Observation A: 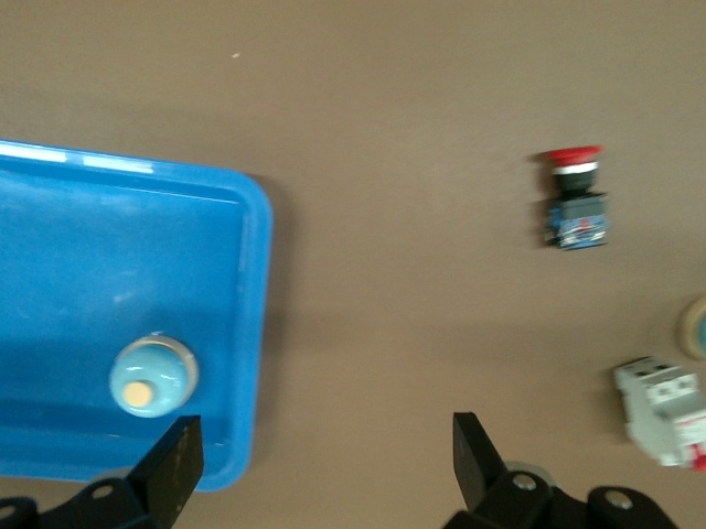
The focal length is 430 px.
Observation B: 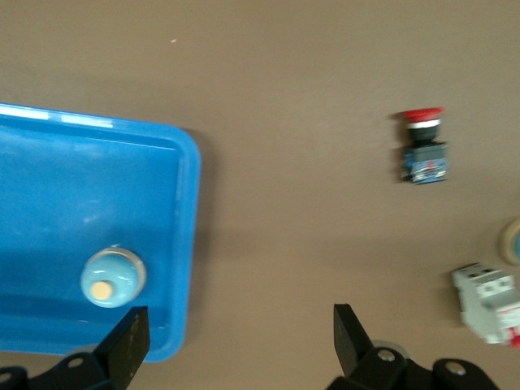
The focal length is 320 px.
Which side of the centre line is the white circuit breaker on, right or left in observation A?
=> Right
